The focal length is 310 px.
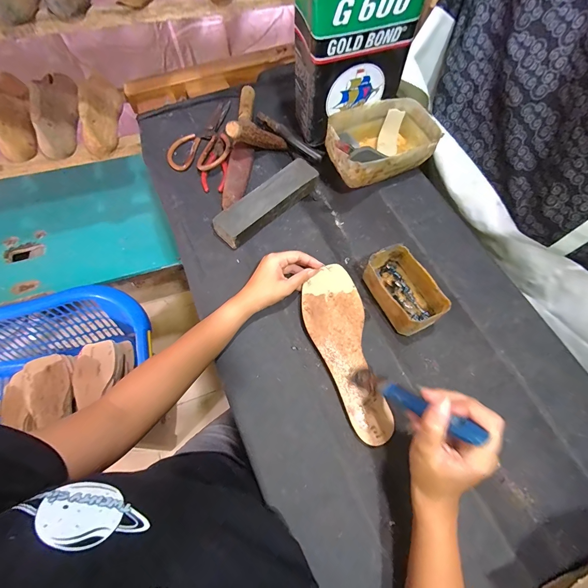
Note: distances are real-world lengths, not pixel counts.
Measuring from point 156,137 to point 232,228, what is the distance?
27.7 centimetres

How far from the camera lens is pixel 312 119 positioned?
0.542 m

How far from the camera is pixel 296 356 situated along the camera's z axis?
0.424 meters

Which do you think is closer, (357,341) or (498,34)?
(357,341)

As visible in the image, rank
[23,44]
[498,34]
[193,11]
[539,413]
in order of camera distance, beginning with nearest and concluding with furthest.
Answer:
[539,413], [193,11], [498,34], [23,44]

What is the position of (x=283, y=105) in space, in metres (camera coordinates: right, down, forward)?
(-0.023, -0.401, 0.651)

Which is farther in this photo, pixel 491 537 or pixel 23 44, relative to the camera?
pixel 23 44

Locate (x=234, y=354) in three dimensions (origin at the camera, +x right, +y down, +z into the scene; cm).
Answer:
(-8.1, 8.2, 41.4)

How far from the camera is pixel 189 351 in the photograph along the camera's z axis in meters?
0.379

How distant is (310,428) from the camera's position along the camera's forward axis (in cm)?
38.5

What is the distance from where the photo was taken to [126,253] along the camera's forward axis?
2.579 feet

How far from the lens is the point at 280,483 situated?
36.0 centimetres

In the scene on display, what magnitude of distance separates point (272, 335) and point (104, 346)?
507 millimetres

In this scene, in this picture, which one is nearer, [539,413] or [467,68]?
[539,413]

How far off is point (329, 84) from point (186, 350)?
0.459 m

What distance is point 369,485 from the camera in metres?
0.366

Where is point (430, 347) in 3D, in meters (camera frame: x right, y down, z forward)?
(0.207, 0.081, 0.464)

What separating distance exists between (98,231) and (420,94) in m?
0.859

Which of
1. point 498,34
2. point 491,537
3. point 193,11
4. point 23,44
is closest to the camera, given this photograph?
point 491,537

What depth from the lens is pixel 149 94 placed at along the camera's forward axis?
0.616 meters

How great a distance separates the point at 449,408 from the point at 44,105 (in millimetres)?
782

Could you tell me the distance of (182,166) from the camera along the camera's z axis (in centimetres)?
54.8

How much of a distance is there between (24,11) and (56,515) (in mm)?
590
